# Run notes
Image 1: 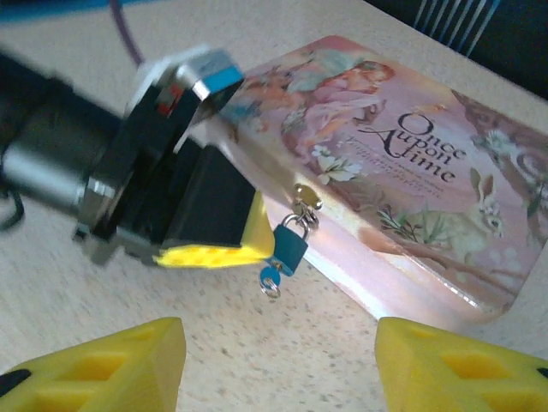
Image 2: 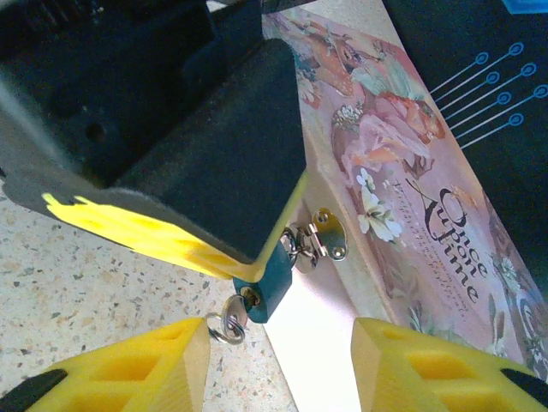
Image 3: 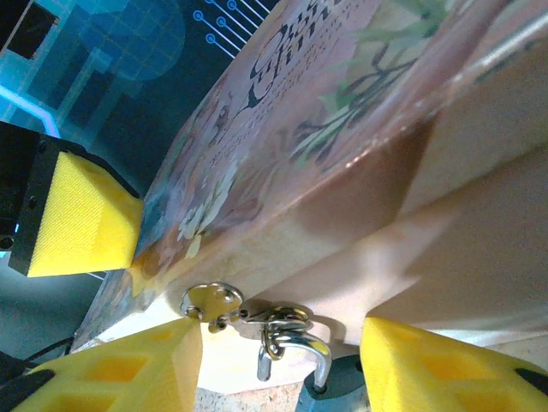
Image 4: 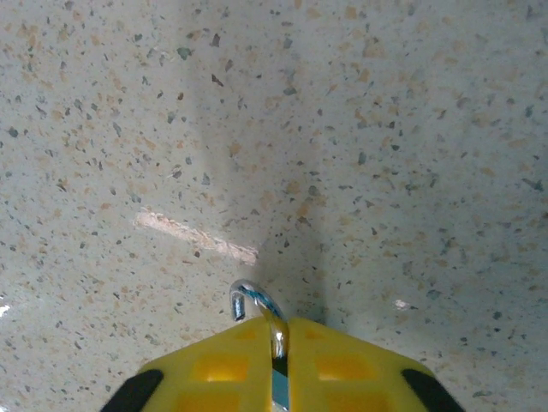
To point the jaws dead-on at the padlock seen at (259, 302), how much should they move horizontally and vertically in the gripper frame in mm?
left by 6 and up by 3

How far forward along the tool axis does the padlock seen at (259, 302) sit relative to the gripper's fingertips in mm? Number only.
10

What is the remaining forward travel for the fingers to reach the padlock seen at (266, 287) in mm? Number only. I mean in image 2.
25

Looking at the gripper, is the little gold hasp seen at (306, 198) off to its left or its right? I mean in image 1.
right

